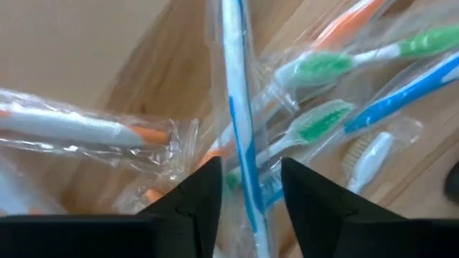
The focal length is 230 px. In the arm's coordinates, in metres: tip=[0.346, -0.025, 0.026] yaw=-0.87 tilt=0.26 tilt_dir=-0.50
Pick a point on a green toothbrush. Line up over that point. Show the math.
Green toothbrush: pixel (313, 125)
Going straight down, the gripper lands at: (252, 171)
Offset right in the image: about 0.027 m
Offset up in the image: about 0.021 m
Image right, in the arm's axes = (cos(yaw), sin(yaw)) = (cos(-0.87), sin(-0.87)) = (0.645, -0.764)
Image up, in the arm's axes = (-sin(yaw), cos(yaw)) = (0.764, 0.645)
Move = offset right * image right + offset up * image up = 0.027 * (0.645, -0.764) + 0.021 * (0.764, 0.645) = (0.033, -0.007) m
Goal = tip + move = (0.346, -0.025) + (0.033, -0.007) = (0.379, -0.032) m
Length of the move = sqrt(0.033^2 + (-0.007)^2) = 0.034 m
Already lined up (within 0.02 m)? 0.034 >= 0.02, so no
